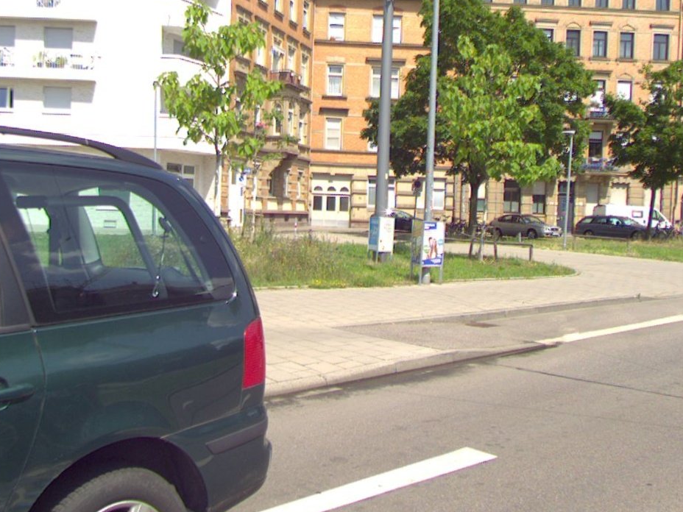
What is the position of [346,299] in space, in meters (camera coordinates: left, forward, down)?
(-0.06, 11.82, 0.67)

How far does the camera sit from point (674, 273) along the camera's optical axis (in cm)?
2109

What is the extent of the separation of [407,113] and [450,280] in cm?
1887

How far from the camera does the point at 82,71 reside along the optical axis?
33.0 meters

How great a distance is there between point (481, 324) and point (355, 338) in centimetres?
307

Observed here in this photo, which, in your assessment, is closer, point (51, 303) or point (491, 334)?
point (51, 303)

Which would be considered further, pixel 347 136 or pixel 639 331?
pixel 347 136

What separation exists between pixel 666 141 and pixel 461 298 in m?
27.1

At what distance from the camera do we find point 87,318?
387 centimetres

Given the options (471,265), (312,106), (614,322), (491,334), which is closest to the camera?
(491,334)

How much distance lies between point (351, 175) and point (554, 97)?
696 inches

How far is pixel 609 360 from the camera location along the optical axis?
863 centimetres

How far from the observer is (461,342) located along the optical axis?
896 centimetres

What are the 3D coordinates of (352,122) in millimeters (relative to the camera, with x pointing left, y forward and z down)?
(-642, 50815, -8943)

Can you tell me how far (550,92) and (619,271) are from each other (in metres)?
14.1

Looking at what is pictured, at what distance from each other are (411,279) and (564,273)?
5865 millimetres

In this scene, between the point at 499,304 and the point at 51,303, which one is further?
the point at 499,304

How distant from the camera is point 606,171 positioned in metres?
53.8

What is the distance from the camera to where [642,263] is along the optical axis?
24.0m

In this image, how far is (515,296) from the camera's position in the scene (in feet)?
45.4

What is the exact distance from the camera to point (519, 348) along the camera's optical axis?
9187mm

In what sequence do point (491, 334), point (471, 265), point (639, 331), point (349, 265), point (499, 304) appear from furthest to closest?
point (471, 265) → point (349, 265) → point (499, 304) → point (639, 331) → point (491, 334)

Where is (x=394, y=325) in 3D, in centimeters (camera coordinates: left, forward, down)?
(-68, 1007, 90)
